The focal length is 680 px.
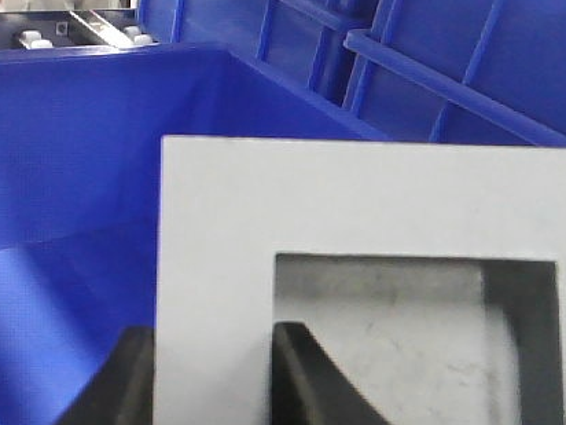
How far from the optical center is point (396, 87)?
27.24 inches

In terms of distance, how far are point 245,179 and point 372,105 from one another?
624 mm

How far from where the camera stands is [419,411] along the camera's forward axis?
0.415 feet

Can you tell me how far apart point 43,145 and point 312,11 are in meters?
0.373

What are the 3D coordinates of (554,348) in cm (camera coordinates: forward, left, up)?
(12.2, -4.6, -2.3)

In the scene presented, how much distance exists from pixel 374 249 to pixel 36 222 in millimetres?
490

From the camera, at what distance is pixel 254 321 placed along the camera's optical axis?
11.4cm

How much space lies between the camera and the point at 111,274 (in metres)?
0.556

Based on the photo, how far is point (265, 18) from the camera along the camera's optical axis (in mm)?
839

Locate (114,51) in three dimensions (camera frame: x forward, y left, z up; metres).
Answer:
(0.524, 0.134, 0.128)

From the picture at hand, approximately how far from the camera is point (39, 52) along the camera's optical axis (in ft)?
1.606

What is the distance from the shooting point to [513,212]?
12.1 cm

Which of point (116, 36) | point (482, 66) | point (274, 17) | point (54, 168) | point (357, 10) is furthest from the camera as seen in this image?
point (116, 36)

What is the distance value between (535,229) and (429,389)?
34mm

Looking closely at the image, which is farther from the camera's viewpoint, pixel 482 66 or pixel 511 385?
pixel 482 66

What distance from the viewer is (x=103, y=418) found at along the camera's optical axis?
85 mm

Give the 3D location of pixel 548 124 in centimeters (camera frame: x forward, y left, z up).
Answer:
(59.6, -22.1, 7.4)

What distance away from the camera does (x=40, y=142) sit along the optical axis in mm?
516

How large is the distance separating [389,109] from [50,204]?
0.355m

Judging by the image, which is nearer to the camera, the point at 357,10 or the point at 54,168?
the point at 54,168

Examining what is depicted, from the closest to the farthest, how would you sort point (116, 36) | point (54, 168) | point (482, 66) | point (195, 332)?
point (195, 332), point (54, 168), point (482, 66), point (116, 36)

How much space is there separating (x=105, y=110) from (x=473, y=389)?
465 mm
